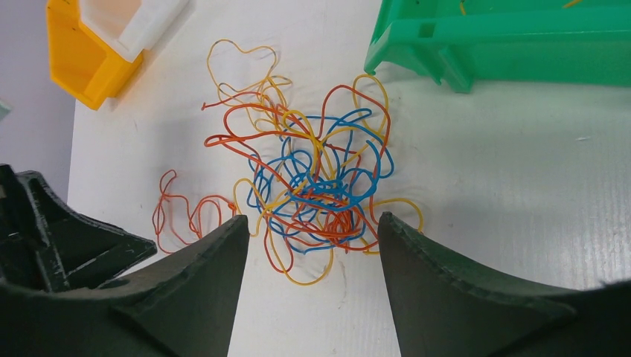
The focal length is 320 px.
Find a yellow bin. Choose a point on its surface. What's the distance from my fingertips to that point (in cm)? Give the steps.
Where the fingertips would meet: pixel (313, 219), depth ≈ 14.9 cm
Yellow bin: pixel (86, 68), depth ≈ 49.6 cm
Ahead = object depth − fingertip depth = 49.6 − 14.9 = 34.7 cm
Right of the fingertips ≈ -35.6 cm
Down from the fingertips ≈ -19.4 cm
Straight-line distance = √(ahead² + right² + down²) = √(34.7² + (-35.6)² + (-19.4)²) = 53.4 cm
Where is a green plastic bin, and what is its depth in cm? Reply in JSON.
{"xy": [518, 40], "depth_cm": 11.9}
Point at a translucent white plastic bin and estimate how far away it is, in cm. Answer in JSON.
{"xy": [130, 22], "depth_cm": 39.4}
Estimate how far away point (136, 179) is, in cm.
44.7
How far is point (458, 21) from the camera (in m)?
0.128
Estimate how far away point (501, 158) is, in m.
0.186
